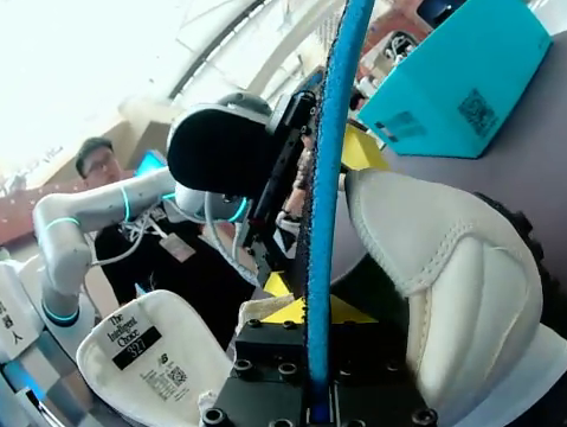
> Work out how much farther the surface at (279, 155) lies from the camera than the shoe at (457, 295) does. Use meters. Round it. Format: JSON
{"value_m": 0.14}
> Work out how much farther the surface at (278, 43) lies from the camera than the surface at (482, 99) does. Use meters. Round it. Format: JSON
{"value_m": 5.88}
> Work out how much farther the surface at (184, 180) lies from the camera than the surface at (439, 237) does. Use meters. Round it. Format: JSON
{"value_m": 0.13}
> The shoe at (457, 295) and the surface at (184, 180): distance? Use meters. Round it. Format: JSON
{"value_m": 0.19}
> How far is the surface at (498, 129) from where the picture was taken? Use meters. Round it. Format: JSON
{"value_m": 0.20}
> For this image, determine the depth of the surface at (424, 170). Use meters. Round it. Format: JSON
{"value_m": 0.34}
